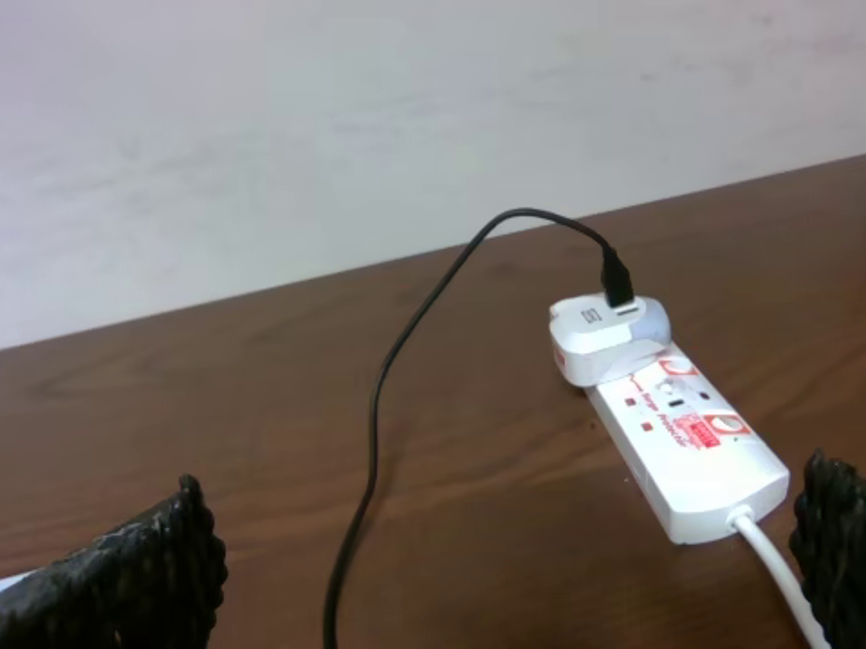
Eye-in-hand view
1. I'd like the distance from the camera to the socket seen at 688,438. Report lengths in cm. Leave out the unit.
30.2
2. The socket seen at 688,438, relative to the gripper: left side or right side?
right
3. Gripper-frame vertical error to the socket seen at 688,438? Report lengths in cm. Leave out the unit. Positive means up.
-11.0
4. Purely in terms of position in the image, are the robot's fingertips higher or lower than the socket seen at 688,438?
lower
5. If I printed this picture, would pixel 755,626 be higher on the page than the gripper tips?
no
